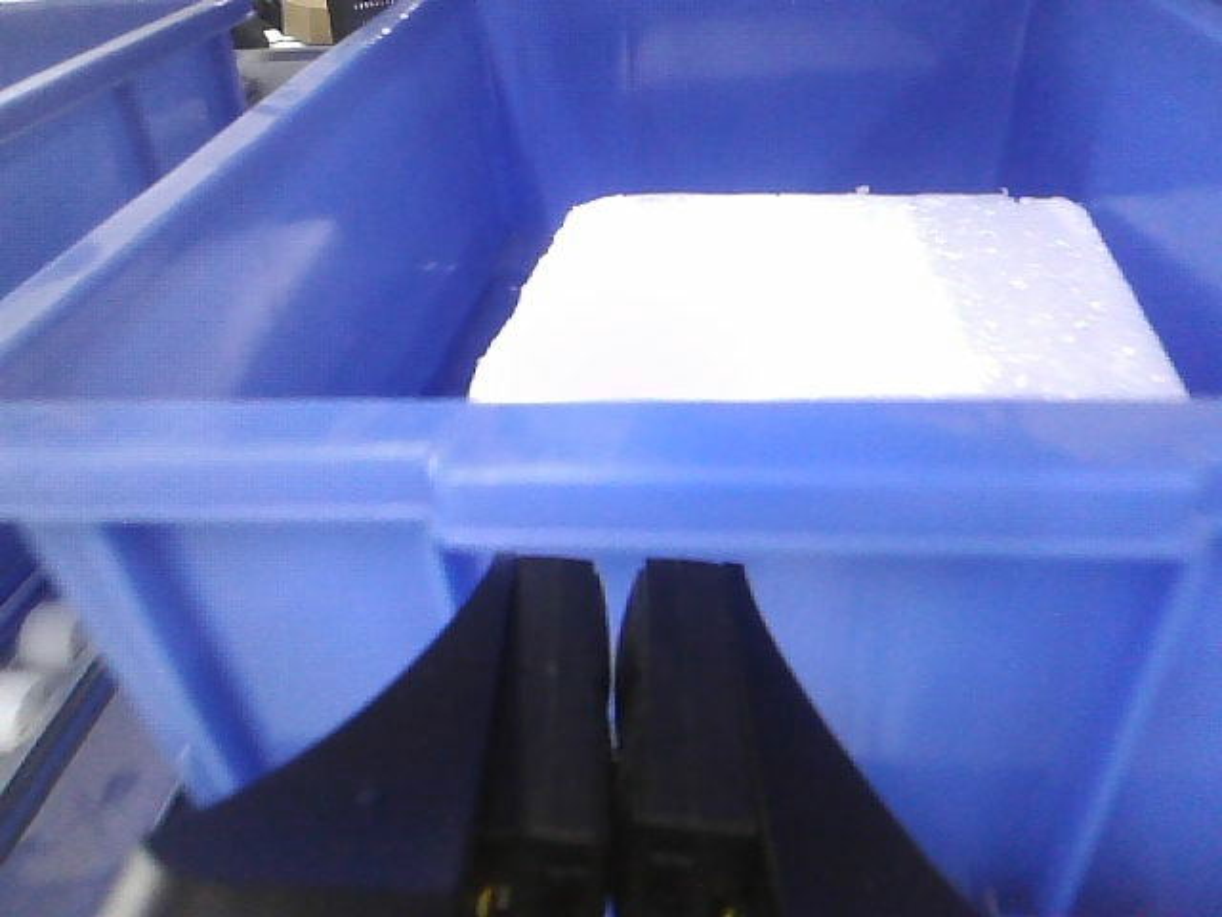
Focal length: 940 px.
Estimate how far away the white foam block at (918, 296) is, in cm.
37.0
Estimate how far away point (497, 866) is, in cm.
7.1
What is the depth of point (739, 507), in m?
0.151
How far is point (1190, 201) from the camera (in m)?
0.351
